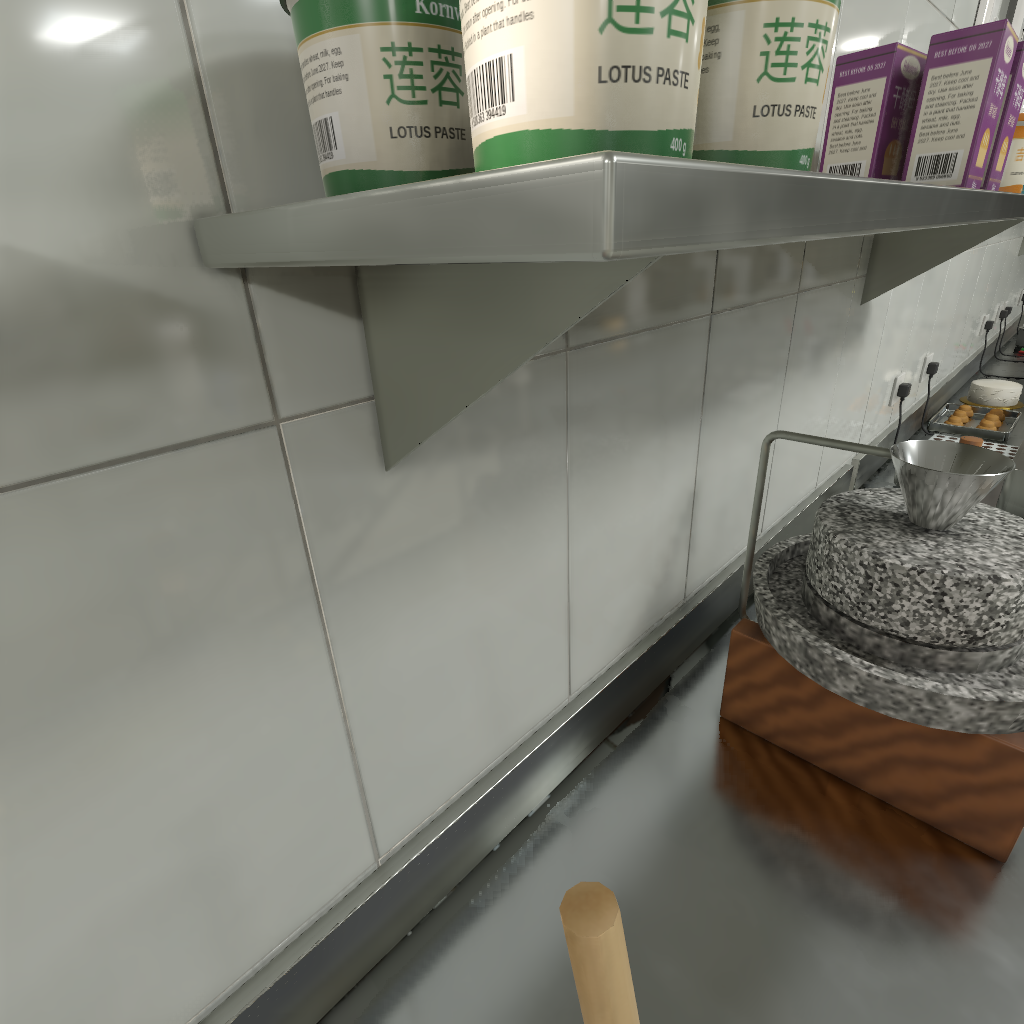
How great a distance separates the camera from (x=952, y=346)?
2.158 metres

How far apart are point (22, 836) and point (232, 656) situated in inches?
5.68

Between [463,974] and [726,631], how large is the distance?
27.10 inches

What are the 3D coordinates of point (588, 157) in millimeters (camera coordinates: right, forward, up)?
(19, 142, 88)

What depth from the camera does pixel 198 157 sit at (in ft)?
1.027

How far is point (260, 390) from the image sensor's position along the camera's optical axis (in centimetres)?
37.0

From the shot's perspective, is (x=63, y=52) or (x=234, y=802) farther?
(x=234, y=802)

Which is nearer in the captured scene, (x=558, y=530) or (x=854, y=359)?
(x=558, y=530)

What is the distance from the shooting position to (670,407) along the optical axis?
0.757 m

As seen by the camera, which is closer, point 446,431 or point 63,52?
point 63,52

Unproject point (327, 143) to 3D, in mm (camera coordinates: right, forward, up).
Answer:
(-93, 290, 185)

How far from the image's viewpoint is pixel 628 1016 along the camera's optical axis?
0.829 ft

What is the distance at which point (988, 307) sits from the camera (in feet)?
8.361

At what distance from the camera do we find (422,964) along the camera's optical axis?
1.924 feet

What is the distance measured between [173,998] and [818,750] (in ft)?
2.439

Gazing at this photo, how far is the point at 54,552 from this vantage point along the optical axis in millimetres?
314

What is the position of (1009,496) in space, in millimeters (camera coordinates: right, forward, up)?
(1163, 1349, 36)

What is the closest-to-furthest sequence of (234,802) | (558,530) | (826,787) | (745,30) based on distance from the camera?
(745,30)
(234,802)
(558,530)
(826,787)

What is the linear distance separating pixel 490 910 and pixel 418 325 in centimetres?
61.5

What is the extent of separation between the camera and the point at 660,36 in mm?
196

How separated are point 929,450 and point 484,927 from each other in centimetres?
76.6

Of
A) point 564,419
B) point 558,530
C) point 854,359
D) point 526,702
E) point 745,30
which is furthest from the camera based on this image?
point 854,359

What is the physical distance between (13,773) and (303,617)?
18.0 centimetres
